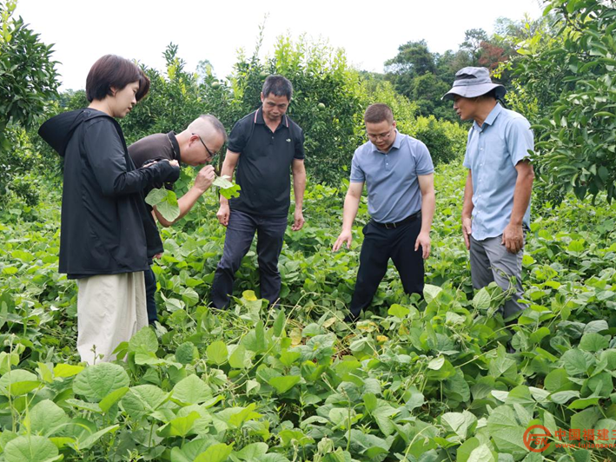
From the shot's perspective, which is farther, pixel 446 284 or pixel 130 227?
pixel 446 284

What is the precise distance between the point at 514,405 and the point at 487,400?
518 mm

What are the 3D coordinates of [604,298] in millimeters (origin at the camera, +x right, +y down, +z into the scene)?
(1693, 385, 3322)

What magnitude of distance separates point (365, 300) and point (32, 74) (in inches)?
109

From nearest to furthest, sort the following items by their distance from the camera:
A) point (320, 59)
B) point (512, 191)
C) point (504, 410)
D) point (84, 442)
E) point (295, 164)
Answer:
point (84, 442) < point (504, 410) < point (512, 191) < point (295, 164) < point (320, 59)

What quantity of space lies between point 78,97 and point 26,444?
12073 mm

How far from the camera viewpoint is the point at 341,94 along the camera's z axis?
27.8 feet

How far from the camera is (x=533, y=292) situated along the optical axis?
3.49 meters

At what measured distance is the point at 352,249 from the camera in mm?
5758

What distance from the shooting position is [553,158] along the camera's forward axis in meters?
2.83

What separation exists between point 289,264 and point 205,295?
77 centimetres

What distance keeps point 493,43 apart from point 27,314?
177 feet

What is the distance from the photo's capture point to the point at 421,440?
213 cm

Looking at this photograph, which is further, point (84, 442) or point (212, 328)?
point (212, 328)

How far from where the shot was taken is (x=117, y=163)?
2710 mm

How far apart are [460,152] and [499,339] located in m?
22.3

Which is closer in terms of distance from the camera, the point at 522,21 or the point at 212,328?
the point at 212,328

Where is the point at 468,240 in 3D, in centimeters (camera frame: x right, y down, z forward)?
(109, 6, 396)

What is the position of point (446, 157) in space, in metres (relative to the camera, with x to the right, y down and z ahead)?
(5.01, -2.66, 21.14)

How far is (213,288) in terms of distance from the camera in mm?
4480

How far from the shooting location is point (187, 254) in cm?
490

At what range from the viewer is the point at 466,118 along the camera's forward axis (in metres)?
3.65

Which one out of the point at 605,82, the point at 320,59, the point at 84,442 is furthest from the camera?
the point at 320,59
